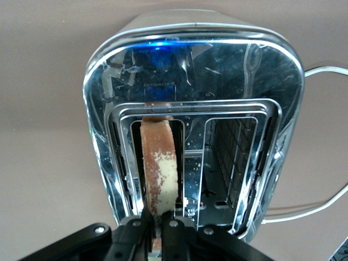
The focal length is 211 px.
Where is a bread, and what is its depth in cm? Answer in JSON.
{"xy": [159, 168], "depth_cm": 11.8}
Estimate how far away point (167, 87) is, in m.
0.130
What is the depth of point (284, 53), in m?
0.123
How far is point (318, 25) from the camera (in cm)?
28.2
